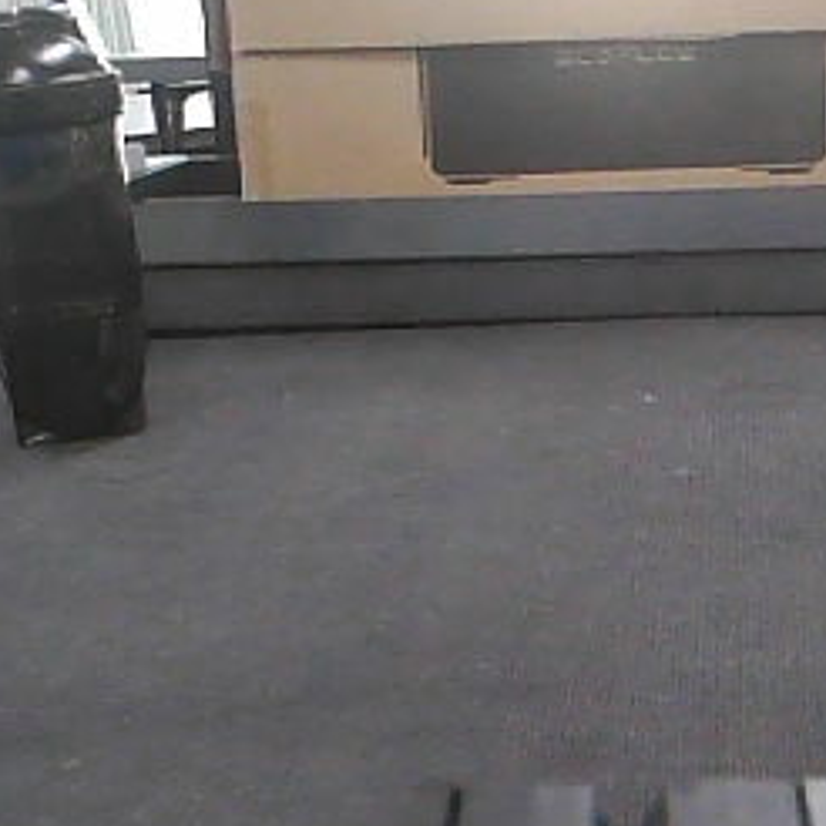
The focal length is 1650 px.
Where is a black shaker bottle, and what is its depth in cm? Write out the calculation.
Position in the image: (38, 219)
Edges: (12, 10), (56, 438)
Span in pixels = sqrt((56 - 12)^2 + (438 - 10)^2) = 430 px
Actual span: about 20.2 cm
Depth = focal length * actual span / span in pixels = 1650 * 20.2 / 430 = 77.5 cm
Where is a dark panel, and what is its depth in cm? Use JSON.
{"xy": [629, 109], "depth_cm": 98.0}
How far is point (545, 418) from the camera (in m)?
0.804
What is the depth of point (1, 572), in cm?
65.0
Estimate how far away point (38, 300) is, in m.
0.774
